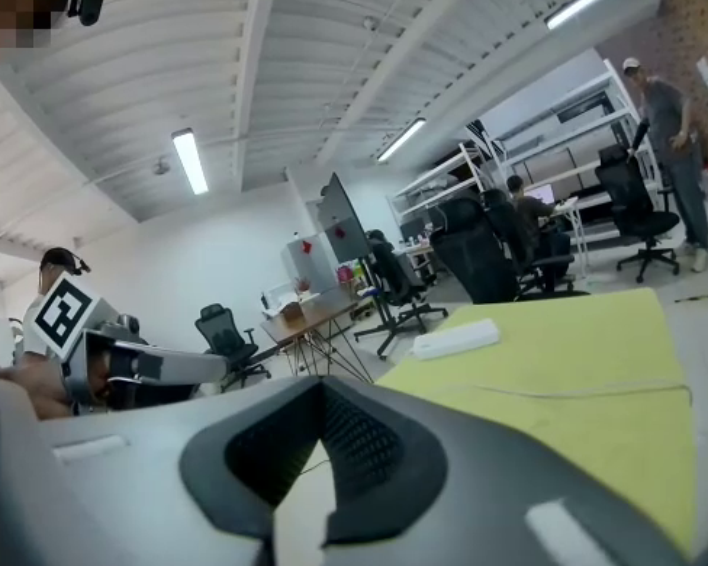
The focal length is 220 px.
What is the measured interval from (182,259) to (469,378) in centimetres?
349.8

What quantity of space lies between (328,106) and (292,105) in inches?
20.53

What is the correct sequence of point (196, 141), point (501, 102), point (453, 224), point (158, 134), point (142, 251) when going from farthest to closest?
point (501, 102) > point (142, 251) > point (196, 141) > point (158, 134) > point (453, 224)

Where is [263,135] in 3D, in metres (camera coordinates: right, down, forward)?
(-0.990, -1.666, 2.015)

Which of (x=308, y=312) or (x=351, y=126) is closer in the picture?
(x=308, y=312)

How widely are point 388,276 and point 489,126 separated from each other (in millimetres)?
5597

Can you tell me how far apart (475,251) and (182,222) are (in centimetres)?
359.7

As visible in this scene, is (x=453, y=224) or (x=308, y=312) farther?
(x=308, y=312)

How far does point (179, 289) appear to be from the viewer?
8.298ft

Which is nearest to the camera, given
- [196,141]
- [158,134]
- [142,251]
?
[158,134]

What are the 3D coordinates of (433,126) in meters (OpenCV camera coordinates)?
(1.530, -2.818, 3.403)

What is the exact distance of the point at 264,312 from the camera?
2869 millimetres

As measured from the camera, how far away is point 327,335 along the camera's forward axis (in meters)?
3.086

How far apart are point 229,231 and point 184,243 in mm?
704

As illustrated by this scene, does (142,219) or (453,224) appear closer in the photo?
(453,224)

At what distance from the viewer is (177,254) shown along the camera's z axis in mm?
2539

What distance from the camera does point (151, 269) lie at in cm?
233.6

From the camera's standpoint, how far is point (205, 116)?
1.516m

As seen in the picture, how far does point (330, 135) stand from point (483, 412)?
368.8 cm

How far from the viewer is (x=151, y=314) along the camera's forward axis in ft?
7.559

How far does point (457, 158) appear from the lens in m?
2.996

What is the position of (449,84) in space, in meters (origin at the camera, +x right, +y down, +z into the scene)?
(1.566, -2.980, 2.521)

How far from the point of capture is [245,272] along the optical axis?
3.026 m
